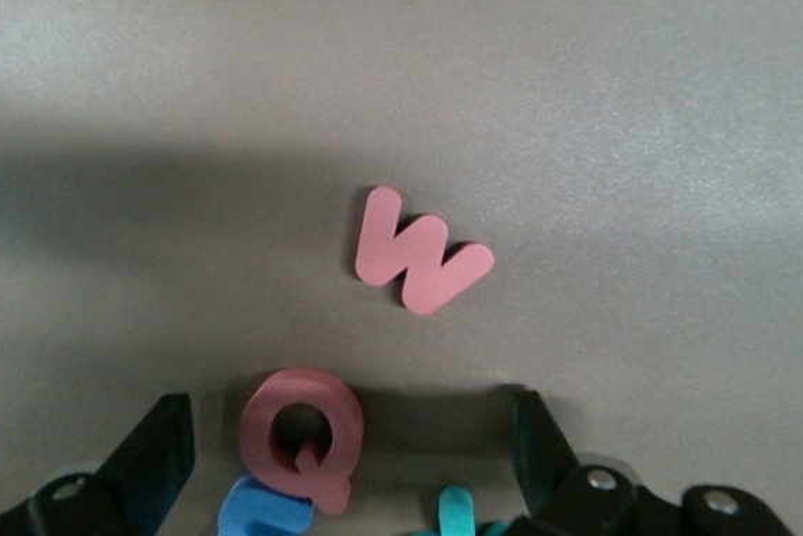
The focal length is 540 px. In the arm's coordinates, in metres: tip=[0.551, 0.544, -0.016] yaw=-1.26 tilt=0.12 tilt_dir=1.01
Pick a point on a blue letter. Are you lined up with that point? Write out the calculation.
Blue letter: at (261, 511)
Going straight down, the gripper lands at: (352, 399)
Error right in the image ≈ -0.022 m
Error up in the image ≈ -0.022 m
Image right, in the arm's axes = (cos(yaw), sin(yaw)) = (cos(-1.26), sin(-1.26)) = (0.306, -0.952)
Image up, in the arm's axes = (-sin(yaw), cos(yaw)) = (0.952, 0.306)
Move = error right × image right + error up × image up = -0.022 × (0.306, -0.952) + (-0.022) × (0.952, 0.306) = (-0.028, 0.014) m
New position = tip + move = (0.551, 0.544) + (-0.028, 0.014) = (0.523, 0.558) m
Length of the move = √((-0.028)² + 0.014²) = 0.031 m
Lined up (within 0.02 m)? 0.031 ≥ 0.02, so no
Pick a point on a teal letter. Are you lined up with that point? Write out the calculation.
Teal letter: at (457, 514)
Going straight down, the gripper lands at: (352, 399)
Error right in the image ≈ 0.031 m
Error up in the image ≈ -0.022 m
Image right, in the arm's axes = (cos(yaw), sin(yaw)) = (cos(-1.26), sin(-1.26)) = (0.306, -0.952)
Image up, in the arm's axes = (-sin(yaw), cos(yaw)) = (0.952, 0.306)
Move = error right × image right + error up × image up = 0.031 × (0.306, -0.952) + (-0.022) × (0.952, 0.306) = (-0.011, -0.036) m
New position = tip + move = (0.551, 0.544) + (-0.011, -0.036) = (0.540, 0.508) m
Length of the move = √((-0.011)² + (-0.036)²) = 0.038 m
Lined up (within 0.02 m)? 0.038 ≥ 0.02, so no
